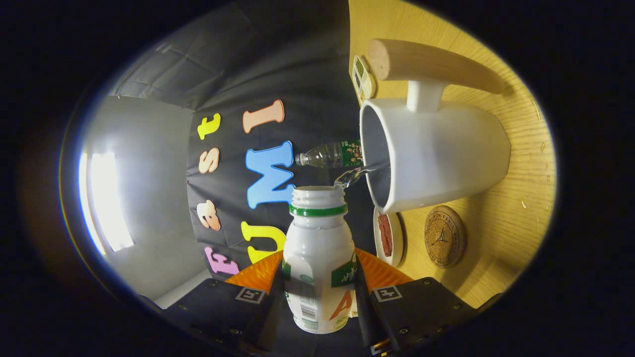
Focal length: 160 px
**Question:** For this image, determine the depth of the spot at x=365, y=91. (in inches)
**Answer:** approx. 14.1 in

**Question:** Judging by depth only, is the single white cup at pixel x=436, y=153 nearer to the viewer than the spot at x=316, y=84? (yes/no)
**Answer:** yes

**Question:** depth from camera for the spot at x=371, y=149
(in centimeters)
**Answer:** approx. 12.8 cm

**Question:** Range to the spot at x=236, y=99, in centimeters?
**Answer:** approx. 86.5 cm

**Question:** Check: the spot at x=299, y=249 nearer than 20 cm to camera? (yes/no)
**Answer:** yes

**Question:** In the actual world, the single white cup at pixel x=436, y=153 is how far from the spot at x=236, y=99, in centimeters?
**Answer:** approx. 122.8 cm

